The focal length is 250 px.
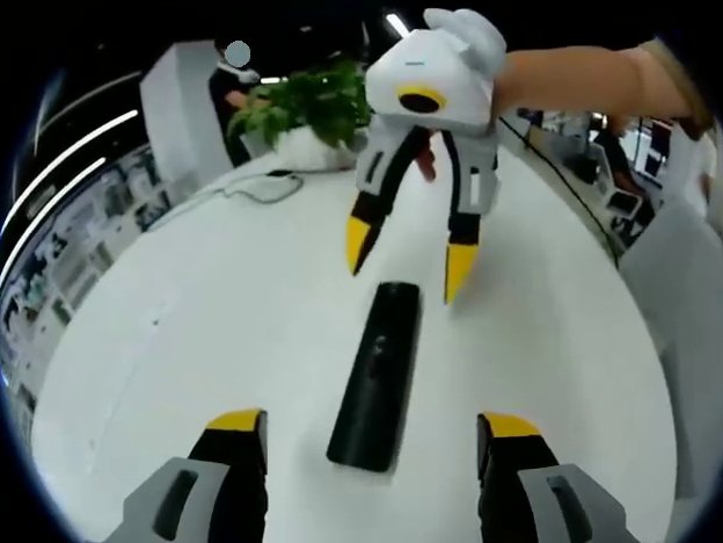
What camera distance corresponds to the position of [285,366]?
177mm

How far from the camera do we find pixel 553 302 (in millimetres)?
184

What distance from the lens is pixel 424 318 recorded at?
0.20 m

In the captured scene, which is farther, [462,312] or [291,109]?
[291,109]

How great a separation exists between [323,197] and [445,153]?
42.6 centimetres

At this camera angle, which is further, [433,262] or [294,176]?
[294,176]

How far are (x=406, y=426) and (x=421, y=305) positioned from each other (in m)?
0.10

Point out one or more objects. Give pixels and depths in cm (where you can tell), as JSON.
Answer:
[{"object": "person", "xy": [233, 91]}, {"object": "thin cable", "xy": [258, 183]}, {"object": "black remote control", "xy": [377, 378], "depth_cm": 14.9}, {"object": "potted green plant", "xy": [311, 108], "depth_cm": 43.9}, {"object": "round white table", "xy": [189, 340], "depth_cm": 20.9}]

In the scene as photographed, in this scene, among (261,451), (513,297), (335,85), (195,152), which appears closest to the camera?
(261,451)

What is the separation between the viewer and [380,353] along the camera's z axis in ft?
0.53

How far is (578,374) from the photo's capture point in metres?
0.12

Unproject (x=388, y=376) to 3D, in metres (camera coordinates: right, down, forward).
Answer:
(0.017, 0.068, 0.150)

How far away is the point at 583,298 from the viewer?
0.18 metres

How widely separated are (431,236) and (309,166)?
446 mm

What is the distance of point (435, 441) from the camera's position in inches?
4.70

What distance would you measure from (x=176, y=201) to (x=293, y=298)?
10.002 ft

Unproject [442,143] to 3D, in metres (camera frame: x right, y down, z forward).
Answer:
(0.277, -0.462, 0.758)

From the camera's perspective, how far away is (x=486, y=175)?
0.15 m
